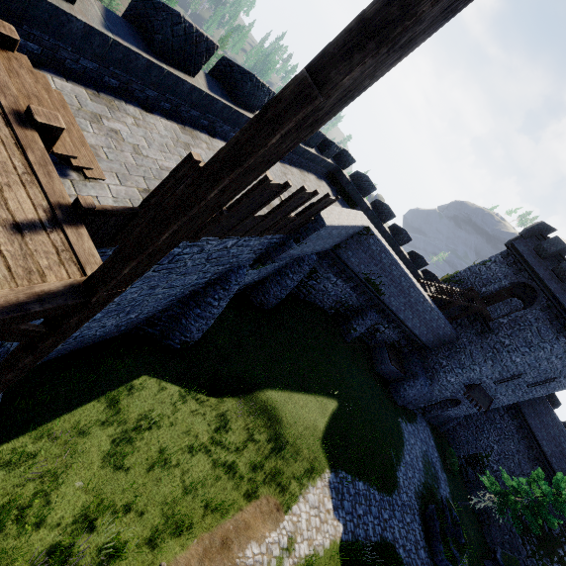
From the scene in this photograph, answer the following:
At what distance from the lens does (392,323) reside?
26.7 m

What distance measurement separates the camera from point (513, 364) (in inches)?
1008

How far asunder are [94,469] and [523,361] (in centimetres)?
2918

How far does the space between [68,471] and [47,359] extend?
3.77m

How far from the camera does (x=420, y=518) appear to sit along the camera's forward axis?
20.8 m

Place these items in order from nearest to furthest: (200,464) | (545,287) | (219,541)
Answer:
(219,541) < (200,464) < (545,287)

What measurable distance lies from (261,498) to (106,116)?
13846mm

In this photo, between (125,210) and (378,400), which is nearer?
(125,210)

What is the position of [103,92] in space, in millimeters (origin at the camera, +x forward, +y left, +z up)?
(6426, 3710, 3929)

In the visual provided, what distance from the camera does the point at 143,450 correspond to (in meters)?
10.7

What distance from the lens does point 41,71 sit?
5.34 m

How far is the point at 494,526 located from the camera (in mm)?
31232

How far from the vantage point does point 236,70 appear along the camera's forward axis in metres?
9.12

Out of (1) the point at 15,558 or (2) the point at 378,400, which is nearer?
(1) the point at 15,558

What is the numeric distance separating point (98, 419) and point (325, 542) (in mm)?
10493

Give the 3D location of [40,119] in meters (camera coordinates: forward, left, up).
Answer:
(3.80, 2.99, 2.01)

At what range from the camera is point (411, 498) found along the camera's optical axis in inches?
833

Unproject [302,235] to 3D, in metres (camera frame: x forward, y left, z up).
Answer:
(11.84, -0.70, 1.76)

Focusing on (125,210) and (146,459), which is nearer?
(125,210)

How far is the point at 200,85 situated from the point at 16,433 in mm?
10615

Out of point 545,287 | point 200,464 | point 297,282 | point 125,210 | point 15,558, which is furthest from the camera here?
point 545,287

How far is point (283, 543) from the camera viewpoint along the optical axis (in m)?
11.6

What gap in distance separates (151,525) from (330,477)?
28.2 ft
